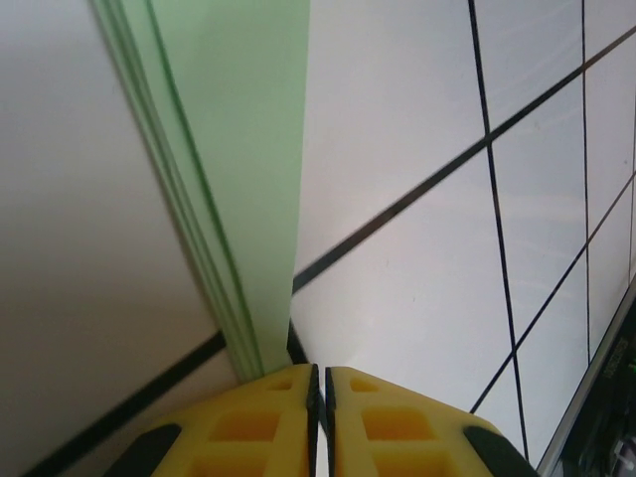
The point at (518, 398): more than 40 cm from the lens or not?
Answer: no
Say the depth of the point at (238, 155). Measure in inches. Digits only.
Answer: 3.0
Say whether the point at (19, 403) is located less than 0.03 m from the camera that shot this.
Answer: no
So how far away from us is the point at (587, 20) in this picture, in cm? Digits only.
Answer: 18.5
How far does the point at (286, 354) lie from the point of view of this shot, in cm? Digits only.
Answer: 9.1
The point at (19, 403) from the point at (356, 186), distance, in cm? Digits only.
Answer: 7.8
